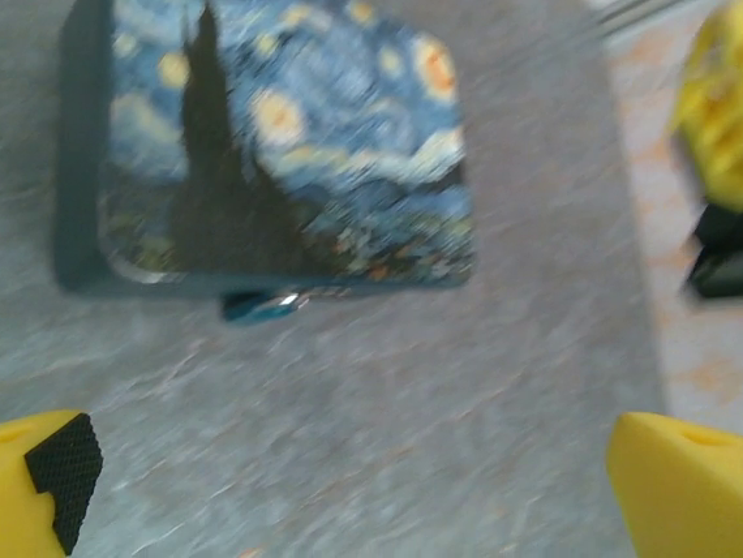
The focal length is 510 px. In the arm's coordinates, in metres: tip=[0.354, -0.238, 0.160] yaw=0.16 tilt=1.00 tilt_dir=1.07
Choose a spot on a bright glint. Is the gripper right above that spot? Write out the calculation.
Bright glint: pixel (288, 301)
Where the gripper would land: (95, 413)
Error right in the picture ≈ 0.060 m
Error up in the picture ≈ 0.045 m
Picture right, in the arm's axes = (cos(yaw), sin(yaw)) = (cos(0.16), sin(0.16)) = (0.987, 0.159)
Picture up, in the arm's axes = (-sin(yaw), cos(yaw)) = (-0.159, 0.987)
Move = error right · picture right + error up · picture up = 0.060 · (0.987, 0.159) + 0.045 · (-0.159, 0.987) = (0.052, 0.054) m
Goal = tip + move = (0.354, -0.238) + (0.052, 0.054) = (0.406, -0.184) m
Length of the move = √(0.052² + 0.054²) = 0.075 m
Lined up (within 0.02 m)? 0.075 ≥ 0.02, so no
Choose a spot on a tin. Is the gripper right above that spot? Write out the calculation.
Tin: pixel (286, 141)
Where the gripper would land: (95, 413)
Error right in the picture ≈ 0.032 m
Error up in the picture ≈ 0.096 m
Picture right, in the arm's axes = (cos(yaw), sin(yaw)) = (cos(0.16), sin(0.16)) = (0.987, 0.159)
Picture up, in the arm's axes = (-sin(yaw), cos(yaw)) = (-0.159, 0.987)
Move = error right · picture right + error up · picture up = 0.032 · (0.987, 0.159) + 0.096 · (-0.159, 0.987) = (0.016, 0.100) m
Goal = tip + move = (0.354, -0.238) + (0.016, 0.100) = (0.370, -0.138) m
Length of the move = √(0.016² + 0.100²) = 0.101 m
Lined up (within 0.02 m)? 0.101 ≥ 0.02, so no
